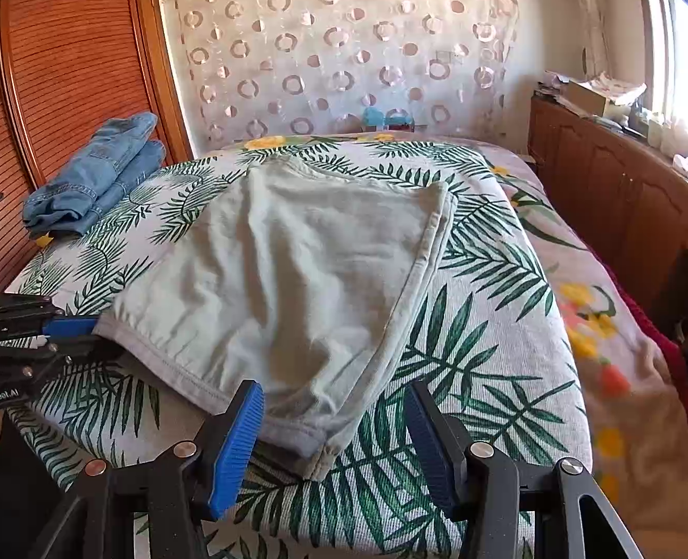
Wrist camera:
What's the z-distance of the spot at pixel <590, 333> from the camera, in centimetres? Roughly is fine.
46 centimetres.

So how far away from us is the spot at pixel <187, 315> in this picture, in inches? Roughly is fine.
7 inches.

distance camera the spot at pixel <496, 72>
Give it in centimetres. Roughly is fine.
156 centimetres.

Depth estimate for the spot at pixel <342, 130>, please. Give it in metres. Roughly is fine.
1.99 metres.

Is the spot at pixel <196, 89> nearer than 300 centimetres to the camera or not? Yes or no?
Yes.

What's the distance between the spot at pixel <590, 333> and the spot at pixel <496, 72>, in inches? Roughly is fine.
72 inches.

